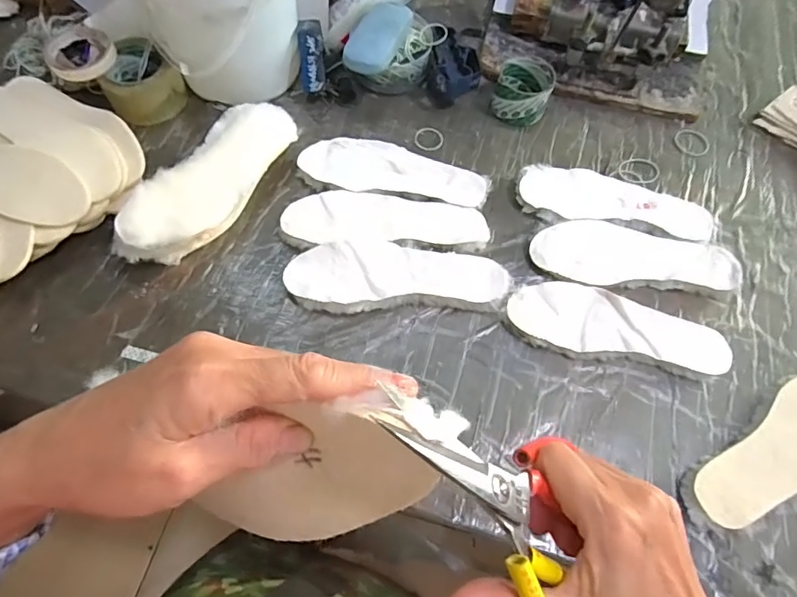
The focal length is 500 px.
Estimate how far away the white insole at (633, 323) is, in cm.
59.3
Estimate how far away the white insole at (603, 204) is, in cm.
67.0
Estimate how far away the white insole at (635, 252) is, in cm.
63.2
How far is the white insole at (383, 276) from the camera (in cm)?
61.0
